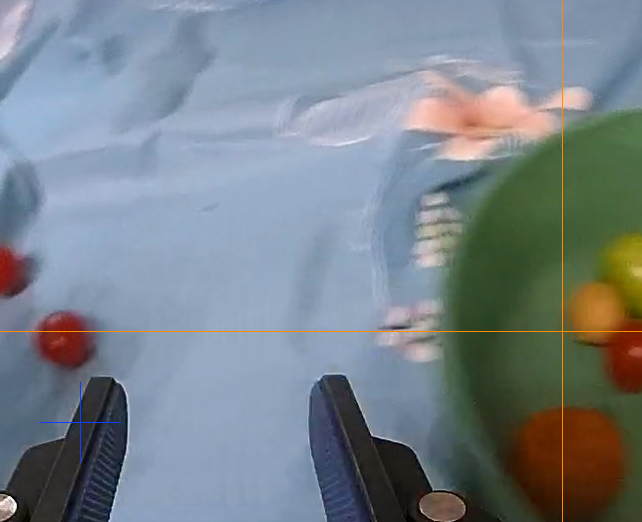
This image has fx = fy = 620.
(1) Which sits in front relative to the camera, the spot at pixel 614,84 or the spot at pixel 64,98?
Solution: the spot at pixel 614,84
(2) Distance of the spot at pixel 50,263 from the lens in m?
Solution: 0.352 metres
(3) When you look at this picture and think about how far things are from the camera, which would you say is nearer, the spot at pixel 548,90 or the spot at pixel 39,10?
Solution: the spot at pixel 548,90
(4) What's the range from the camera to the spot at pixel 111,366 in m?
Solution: 0.287 metres
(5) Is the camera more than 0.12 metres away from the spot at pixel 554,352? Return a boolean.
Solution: true
